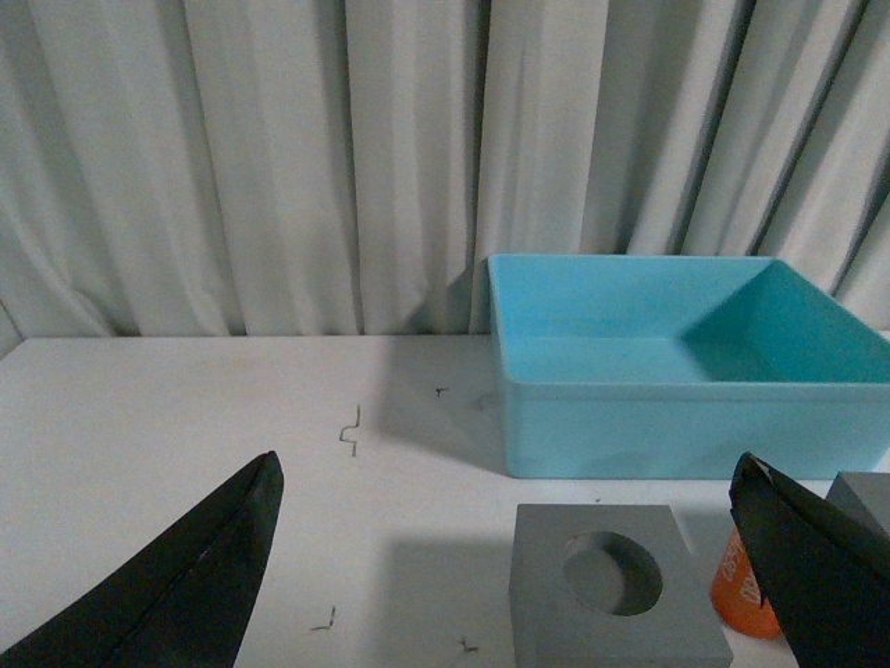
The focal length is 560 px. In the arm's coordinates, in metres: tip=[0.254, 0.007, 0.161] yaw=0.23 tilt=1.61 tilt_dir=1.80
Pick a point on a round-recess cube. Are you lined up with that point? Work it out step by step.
Round-recess cube: pixel (612, 601)
Going straight down, the gripper lands: below the picture
Offset right in the picture ≈ 0.084 m
Offset up in the picture ≈ 0.110 m
Picture right, in the arm's axes = (cos(yaw), sin(yaw)) = (cos(0.23), sin(0.23)) = (0.974, 0.228)
Picture up, in the arm's axes = (-sin(yaw), cos(yaw)) = (-0.228, 0.974)
Move = offset right * picture right + offset up * picture up = 0.084 * (0.974, 0.228) + 0.110 * (-0.228, 0.974) = (0.057, 0.126) m
Target = tip + move = (0.254, 0.007) + (0.057, 0.126) = (0.311, 0.133) m
Length of the move = sqrt(0.057^2 + 0.126^2) = 0.138 m
Lined up (within 0.02 m)? 0.138 >= 0.02, so no
